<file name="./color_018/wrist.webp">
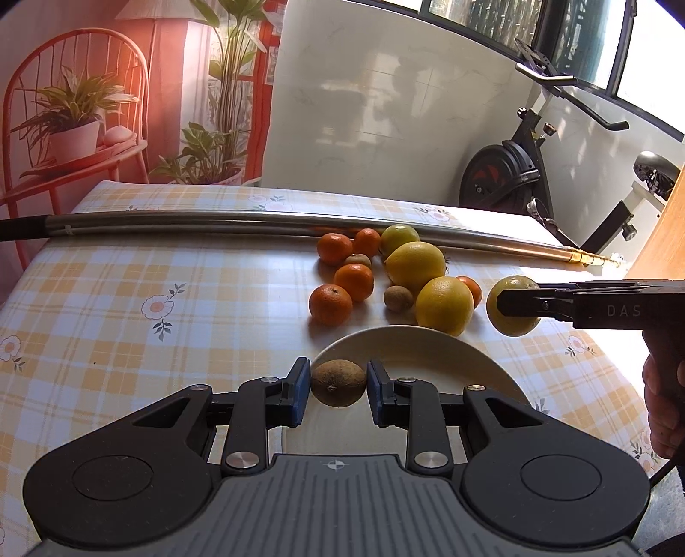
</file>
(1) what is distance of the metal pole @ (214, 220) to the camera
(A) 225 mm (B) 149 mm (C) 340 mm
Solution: (C) 340 mm
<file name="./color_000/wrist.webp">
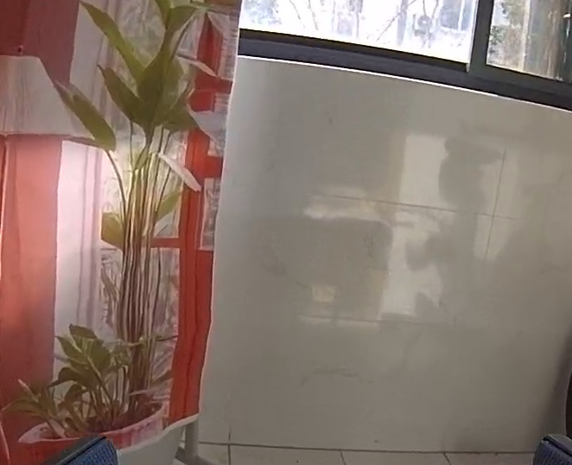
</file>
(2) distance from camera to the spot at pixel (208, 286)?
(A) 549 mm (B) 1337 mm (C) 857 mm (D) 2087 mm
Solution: (B) 1337 mm
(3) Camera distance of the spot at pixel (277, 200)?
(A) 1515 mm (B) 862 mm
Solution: (A) 1515 mm
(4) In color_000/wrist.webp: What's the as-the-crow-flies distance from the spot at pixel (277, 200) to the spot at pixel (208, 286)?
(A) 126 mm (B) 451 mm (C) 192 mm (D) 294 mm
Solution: (D) 294 mm
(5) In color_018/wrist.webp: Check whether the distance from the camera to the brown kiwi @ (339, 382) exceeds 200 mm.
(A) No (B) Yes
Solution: (A) No
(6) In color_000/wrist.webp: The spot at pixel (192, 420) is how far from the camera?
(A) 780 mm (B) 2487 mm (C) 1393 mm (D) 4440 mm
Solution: (C) 1393 mm
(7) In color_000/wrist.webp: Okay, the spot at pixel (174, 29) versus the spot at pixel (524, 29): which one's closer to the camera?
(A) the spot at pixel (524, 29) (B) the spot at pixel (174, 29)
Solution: (B) the spot at pixel (174, 29)
